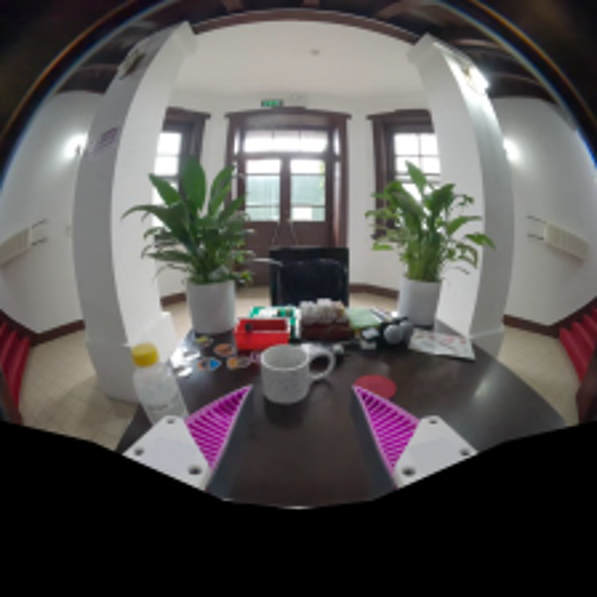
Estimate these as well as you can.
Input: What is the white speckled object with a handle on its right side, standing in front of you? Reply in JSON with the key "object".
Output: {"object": "mug"}
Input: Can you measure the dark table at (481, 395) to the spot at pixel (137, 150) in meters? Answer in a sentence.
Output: Measured point to point, the dark table at (481, 395) and the spot at pixel (137, 150) are 1.855 m apart.
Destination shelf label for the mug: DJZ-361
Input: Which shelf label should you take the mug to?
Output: Shelf label DJZ-361
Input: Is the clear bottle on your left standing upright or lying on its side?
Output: The bottle is standing upright.
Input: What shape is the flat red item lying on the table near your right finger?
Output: It is round, like a disc.
